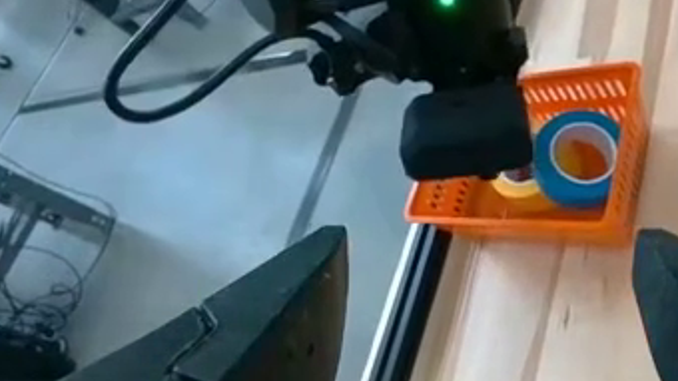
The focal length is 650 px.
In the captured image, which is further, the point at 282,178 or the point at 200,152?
the point at 200,152

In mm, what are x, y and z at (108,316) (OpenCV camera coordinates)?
(-848, 467, 2608)

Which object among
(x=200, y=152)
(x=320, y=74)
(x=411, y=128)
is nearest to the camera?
(x=411, y=128)

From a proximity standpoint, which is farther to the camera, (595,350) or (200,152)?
(200,152)

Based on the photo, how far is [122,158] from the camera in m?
3.269

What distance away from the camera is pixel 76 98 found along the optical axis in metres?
4.092

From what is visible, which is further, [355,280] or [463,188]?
[355,280]

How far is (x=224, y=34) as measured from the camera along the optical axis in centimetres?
317.7

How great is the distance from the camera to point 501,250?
447mm

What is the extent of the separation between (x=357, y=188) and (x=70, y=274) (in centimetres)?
157.0

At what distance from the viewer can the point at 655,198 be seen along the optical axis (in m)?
0.382

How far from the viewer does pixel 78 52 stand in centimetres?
449.3

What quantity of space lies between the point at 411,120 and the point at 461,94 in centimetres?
2.8

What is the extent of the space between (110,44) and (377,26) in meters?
4.115

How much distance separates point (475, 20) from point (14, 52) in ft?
19.365

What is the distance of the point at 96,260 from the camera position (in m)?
2.921

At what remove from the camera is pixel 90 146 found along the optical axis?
11.860ft

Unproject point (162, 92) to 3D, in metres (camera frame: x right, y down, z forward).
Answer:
(-0.852, -0.486, 3.327)

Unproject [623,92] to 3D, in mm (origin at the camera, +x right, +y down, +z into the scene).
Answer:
(182, -63, 390)

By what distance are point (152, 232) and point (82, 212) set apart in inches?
17.63

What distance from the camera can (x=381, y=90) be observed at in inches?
83.18

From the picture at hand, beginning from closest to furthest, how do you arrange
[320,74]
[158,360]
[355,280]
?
[158,360] < [320,74] < [355,280]

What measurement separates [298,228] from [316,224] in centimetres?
7.7
